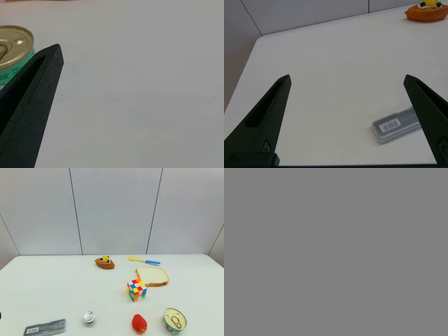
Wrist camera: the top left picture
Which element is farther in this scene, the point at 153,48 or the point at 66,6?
the point at 66,6

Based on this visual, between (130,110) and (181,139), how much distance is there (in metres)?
0.059

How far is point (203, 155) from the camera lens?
26.3cm

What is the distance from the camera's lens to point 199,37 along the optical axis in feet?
1.236

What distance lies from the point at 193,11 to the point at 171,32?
0.201ft

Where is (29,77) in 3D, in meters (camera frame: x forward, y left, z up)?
(0.113, 0.029, 0.002)

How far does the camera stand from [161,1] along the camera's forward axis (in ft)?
1.471

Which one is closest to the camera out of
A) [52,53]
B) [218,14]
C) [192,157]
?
[52,53]

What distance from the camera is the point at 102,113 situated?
0.307 metres

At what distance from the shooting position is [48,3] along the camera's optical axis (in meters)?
0.468

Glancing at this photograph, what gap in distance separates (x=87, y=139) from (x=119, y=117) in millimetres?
37

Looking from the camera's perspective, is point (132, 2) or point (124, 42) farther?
point (132, 2)

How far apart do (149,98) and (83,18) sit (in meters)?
0.174

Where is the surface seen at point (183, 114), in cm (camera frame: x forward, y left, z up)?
(29.6, -7.1, -3.0)

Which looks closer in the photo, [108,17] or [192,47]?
[192,47]

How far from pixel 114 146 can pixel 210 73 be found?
13.5 centimetres

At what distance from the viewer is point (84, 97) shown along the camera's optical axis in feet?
1.066

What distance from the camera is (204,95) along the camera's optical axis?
30.9 centimetres

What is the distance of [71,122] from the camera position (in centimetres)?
30.4

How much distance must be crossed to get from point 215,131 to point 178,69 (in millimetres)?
89

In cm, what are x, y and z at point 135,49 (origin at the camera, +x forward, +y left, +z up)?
(37.1, -3.0, 4.2)

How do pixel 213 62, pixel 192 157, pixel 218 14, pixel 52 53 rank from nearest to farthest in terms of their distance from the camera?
1. pixel 52 53
2. pixel 192 157
3. pixel 213 62
4. pixel 218 14

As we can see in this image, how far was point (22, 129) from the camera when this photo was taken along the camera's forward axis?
0.096 m
